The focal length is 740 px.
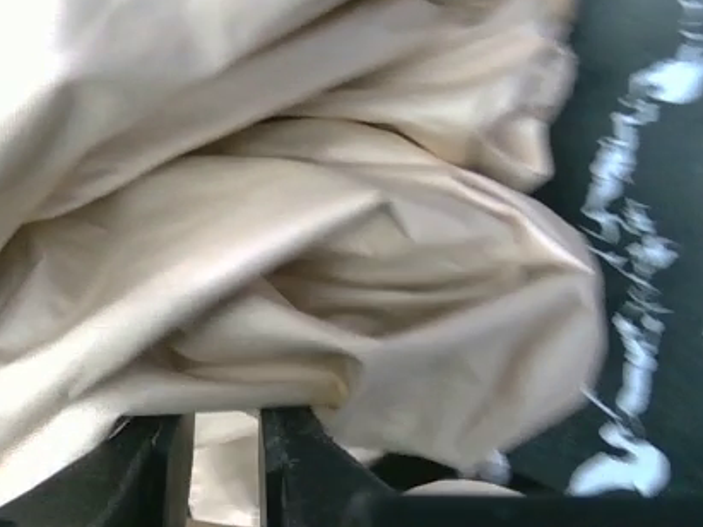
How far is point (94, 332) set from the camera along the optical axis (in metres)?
0.122

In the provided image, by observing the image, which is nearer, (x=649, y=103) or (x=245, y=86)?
(x=245, y=86)

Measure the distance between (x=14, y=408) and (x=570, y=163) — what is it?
0.448 ft

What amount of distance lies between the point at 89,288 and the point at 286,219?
0.125 ft

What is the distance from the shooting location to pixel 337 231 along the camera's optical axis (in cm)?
13.8

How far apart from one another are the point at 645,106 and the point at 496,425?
8.0cm

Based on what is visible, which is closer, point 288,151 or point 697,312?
point 288,151

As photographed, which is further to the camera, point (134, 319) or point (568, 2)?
point (568, 2)

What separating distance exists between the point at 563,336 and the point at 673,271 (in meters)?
0.045

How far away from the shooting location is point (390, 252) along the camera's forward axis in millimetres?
145

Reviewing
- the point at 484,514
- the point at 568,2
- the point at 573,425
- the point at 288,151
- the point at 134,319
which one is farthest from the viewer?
the point at 573,425

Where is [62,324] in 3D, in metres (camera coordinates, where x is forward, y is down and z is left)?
(0.128, 0.011, 0.052)

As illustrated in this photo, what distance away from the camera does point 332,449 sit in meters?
0.103

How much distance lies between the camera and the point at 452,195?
0.489ft

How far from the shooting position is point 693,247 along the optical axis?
0.182 metres

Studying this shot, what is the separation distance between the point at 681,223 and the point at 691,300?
1.9 centimetres

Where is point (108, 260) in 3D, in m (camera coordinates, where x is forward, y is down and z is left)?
(0.134, 0.000, 0.045)

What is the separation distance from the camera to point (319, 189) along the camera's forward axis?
0.137 meters

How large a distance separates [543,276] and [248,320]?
0.197 feet

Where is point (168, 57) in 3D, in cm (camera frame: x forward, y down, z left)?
(12.9, -3.6, 3.2)

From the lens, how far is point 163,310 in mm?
122

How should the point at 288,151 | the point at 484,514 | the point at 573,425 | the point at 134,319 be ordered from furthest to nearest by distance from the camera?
the point at 573,425, the point at 288,151, the point at 134,319, the point at 484,514

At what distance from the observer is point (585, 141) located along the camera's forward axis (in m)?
0.184
